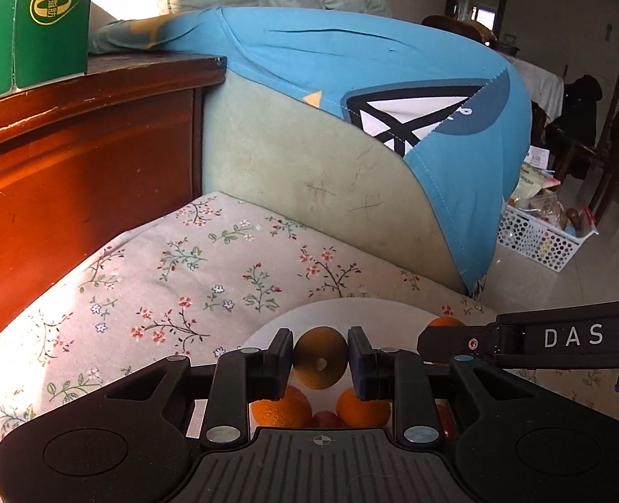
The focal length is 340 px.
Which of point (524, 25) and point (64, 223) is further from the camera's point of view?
point (524, 25)

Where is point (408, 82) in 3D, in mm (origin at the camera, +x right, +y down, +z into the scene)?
(76, -132, 232)

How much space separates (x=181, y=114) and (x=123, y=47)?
0.705 ft

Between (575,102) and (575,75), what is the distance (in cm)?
222.2

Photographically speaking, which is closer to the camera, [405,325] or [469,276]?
[405,325]

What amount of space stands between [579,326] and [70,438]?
13.0 centimetres

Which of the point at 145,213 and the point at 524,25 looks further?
the point at 524,25

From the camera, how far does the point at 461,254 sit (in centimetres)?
27.4

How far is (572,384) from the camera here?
0.700ft

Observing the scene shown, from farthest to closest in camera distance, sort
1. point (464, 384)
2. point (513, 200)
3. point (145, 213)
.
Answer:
1. point (513, 200)
2. point (145, 213)
3. point (464, 384)

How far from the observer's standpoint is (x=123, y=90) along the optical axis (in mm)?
218

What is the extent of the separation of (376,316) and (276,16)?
0.29m

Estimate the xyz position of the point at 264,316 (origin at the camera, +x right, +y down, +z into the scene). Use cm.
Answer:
(-3.4, 4.9, 25.2)

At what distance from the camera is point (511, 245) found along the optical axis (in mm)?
1048

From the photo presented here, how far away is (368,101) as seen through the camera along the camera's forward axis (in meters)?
0.25

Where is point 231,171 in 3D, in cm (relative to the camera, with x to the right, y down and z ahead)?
(-8.7, -8.9, 36.3)

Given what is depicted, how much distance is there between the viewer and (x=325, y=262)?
302 mm

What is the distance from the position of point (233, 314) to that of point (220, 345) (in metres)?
0.03

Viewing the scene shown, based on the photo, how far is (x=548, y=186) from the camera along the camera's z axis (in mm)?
1059

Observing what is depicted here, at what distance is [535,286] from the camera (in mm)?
939

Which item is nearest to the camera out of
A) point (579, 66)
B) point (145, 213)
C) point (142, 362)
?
point (142, 362)

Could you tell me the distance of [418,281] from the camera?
291 mm

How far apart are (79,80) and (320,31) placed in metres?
0.20
